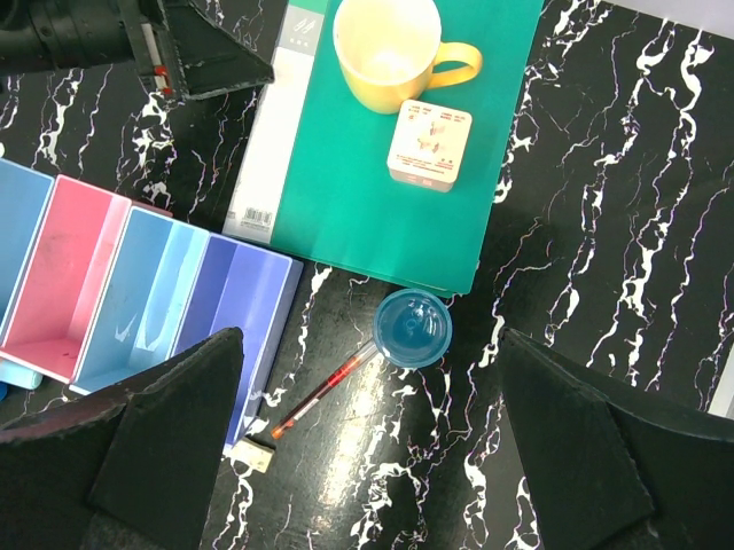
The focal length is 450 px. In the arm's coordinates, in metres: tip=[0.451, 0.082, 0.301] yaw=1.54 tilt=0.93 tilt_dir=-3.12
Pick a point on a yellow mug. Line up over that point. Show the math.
Yellow mug: pixel (388, 45)
Going straight down, the gripper lands at: (388, 320)
Gap right in the image: about 0.003 m
Gap up in the image: about 0.240 m
Image right, in the arm's axes = (cos(yaw), sin(yaw)) = (cos(1.54), sin(1.54)) = (0.031, 1.000)
Image up, in the arm's axes = (-sin(yaw), cos(yaw)) = (-1.000, 0.031)
Move = gap right * image right + gap up * image up = 0.003 * (0.031, 1.000) + 0.240 * (-1.000, 0.031) = (-0.240, 0.010) m
New position = tip + move = (0.451, 0.082) + (-0.240, 0.010) = (0.211, 0.092) m
Distance to move = sqrt((-0.240)^2 + 0.010^2) = 0.240 m
Lined up before moving (within 0.02 m)? 0.240 >= 0.02, so no
